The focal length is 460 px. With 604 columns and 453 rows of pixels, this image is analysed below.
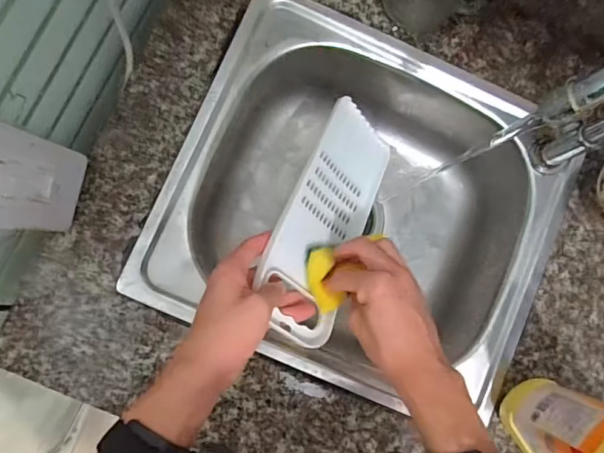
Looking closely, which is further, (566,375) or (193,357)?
(566,375)

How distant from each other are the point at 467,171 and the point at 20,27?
50.3cm

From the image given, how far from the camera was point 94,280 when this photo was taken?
17.82 inches

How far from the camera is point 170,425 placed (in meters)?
0.310

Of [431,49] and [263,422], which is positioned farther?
[431,49]

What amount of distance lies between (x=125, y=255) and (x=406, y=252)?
353 mm

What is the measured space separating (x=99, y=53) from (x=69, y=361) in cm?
30.9

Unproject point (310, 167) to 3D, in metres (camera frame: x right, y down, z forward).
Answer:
(0.009, -0.059, 0.460)

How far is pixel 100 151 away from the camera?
46.2 centimetres

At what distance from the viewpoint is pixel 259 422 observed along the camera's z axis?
455mm

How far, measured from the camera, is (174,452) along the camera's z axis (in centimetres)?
30.4

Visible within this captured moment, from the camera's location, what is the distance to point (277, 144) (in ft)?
2.004

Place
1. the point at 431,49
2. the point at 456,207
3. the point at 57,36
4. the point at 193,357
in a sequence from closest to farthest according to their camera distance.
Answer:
1. the point at 193,357
2. the point at 57,36
3. the point at 431,49
4. the point at 456,207

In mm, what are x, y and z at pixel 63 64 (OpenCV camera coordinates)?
(-218, -148, 416)

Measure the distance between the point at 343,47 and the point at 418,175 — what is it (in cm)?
20.8

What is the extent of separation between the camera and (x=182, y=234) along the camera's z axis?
46.6cm

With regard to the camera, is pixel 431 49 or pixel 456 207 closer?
pixel 431 49

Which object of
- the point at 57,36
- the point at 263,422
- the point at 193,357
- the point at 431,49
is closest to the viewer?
the point at 193,357

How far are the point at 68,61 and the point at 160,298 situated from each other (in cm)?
23.9

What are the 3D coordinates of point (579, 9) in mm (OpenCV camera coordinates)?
(289, -226, 476)

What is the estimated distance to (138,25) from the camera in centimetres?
51.2

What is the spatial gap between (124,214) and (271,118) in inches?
9.05

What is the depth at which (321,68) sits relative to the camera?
593mm
